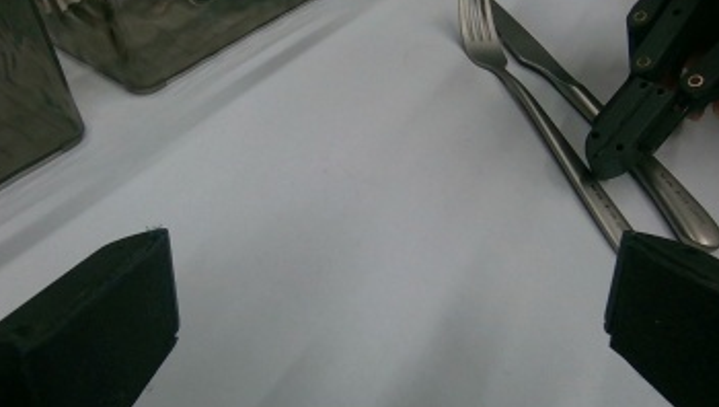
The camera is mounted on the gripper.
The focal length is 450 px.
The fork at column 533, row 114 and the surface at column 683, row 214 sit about 8.0cm from each other.
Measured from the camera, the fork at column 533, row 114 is 22.8cm away.
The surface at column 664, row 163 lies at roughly 22.0cm from the camera.
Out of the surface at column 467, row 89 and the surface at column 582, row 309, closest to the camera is the surface at column 582, row 309.
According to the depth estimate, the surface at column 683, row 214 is 18.8cm from the camera.
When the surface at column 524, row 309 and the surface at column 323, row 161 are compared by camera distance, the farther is the surface at column 323, row 161.
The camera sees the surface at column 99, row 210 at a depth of 16.1cm.
